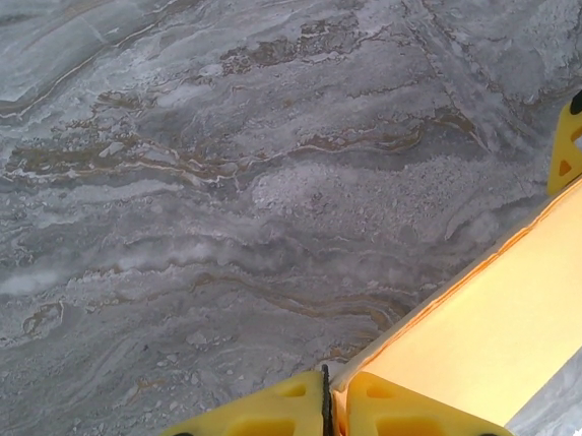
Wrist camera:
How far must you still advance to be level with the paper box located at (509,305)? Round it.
The paper box located at (509,305) is 3 cm ahead.
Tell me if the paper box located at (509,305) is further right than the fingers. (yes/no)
Yes.
